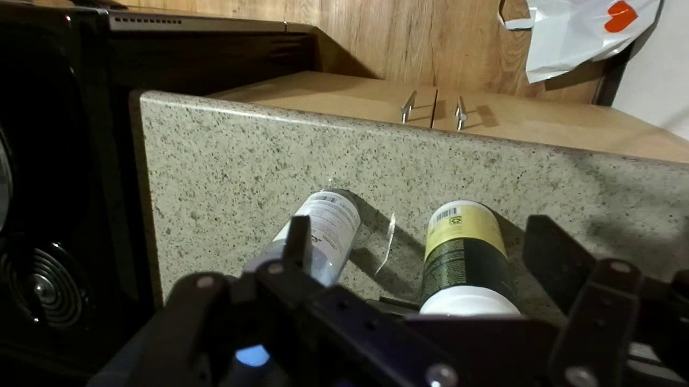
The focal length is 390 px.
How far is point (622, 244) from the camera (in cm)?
45.6
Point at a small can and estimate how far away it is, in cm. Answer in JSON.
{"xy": [467, 284], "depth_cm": 31.3}
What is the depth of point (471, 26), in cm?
116.1
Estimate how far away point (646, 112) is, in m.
0.898
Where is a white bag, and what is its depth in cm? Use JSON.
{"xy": [584, 30], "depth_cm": 93.3}
